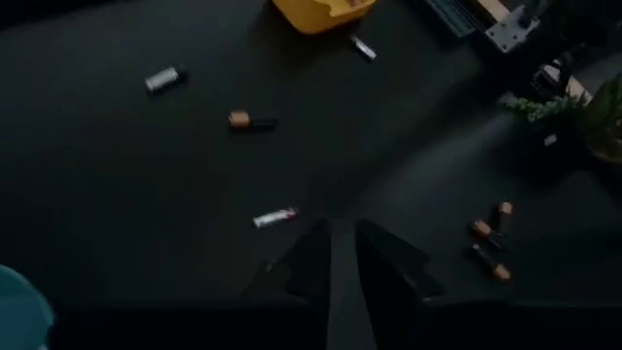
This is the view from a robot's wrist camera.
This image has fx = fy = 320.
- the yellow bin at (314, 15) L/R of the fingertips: Left
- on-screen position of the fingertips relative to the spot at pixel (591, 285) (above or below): Above
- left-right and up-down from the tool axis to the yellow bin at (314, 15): 0.4 in to the left; 4.3 in up
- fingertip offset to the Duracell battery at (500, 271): 8.0 in to the right; 6.6 in down; 8.0 in forward
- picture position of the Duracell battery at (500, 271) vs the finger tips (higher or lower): Lower
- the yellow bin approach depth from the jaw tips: 12.7 in
